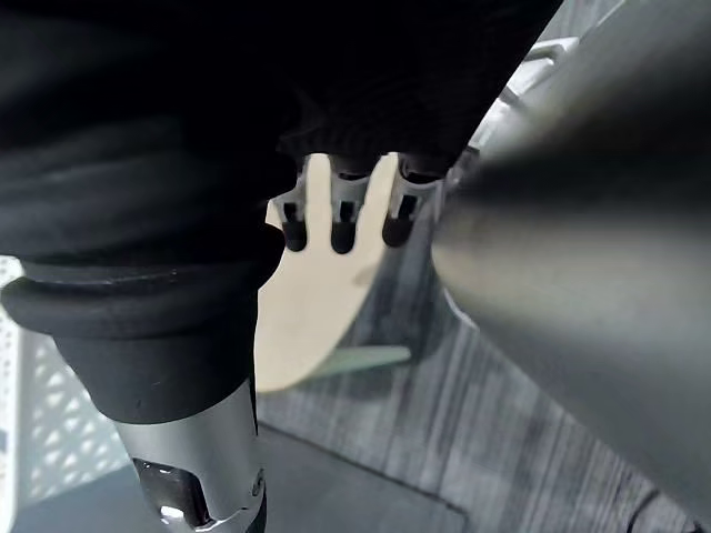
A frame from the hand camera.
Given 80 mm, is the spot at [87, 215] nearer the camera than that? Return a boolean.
True
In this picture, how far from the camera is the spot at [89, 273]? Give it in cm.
4.8 cm
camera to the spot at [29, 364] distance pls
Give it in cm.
30.6 cm
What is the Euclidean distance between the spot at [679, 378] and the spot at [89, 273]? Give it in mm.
122 mm
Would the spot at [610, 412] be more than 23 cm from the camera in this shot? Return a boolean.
False
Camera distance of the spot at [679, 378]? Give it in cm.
7.8 cm
